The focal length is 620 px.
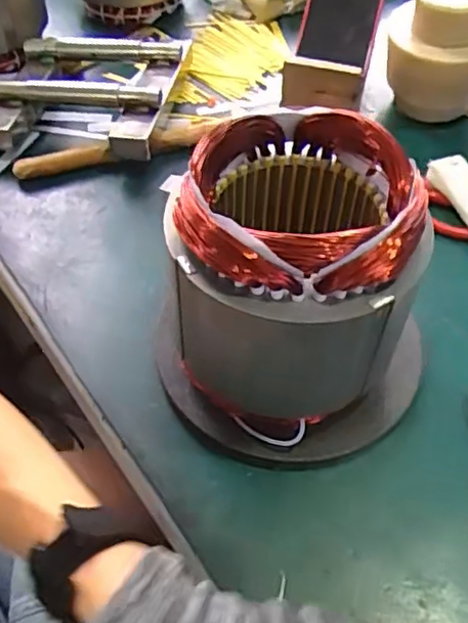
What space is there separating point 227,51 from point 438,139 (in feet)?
0.873

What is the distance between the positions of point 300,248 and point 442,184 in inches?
12.59

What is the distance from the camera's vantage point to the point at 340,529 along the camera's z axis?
415 millimetres

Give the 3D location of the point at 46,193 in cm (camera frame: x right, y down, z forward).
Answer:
(-17.9, -11.3, 58.3)

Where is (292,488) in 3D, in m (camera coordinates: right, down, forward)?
(0.039, 0.118, 0.428)

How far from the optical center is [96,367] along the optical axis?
47.5 cm

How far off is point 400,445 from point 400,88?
14.75 inches

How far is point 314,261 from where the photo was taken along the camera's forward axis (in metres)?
0.314

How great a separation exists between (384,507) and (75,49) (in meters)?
0.536

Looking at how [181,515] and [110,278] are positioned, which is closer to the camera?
[181,515]

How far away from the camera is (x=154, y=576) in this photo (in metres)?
0.291

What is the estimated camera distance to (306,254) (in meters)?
0.313

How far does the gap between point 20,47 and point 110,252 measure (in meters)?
0.309

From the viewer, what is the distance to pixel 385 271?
1.089 feet

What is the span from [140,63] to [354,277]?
1.483 ft

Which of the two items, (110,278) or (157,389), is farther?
(110,278)

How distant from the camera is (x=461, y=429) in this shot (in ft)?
1.459

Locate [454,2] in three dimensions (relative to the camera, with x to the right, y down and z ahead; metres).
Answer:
(0.201, -0.283, 0.565)

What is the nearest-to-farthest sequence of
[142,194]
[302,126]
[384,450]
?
1. [302,126]
2. [384,450]
3. [142,194]

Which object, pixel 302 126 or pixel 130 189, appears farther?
pixel 130 189

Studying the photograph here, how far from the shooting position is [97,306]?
1.652 feet

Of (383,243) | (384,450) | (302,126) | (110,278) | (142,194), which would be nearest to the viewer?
(383,243)

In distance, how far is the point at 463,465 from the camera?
435 millimetres
